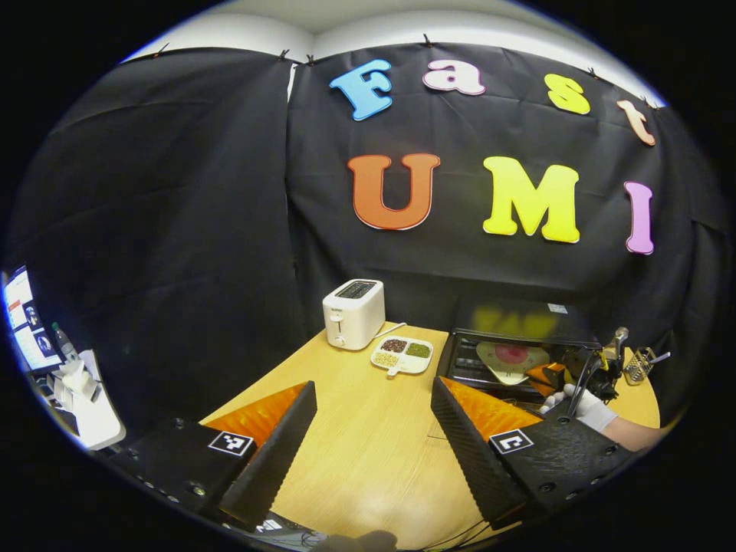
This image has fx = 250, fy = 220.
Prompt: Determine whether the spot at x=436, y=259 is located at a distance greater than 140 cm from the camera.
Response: No

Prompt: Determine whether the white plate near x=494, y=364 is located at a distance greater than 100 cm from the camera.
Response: No

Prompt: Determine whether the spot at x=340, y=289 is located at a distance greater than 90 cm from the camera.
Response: No

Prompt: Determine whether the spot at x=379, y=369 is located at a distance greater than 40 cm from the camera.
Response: Yes

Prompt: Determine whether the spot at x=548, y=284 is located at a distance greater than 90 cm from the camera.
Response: No

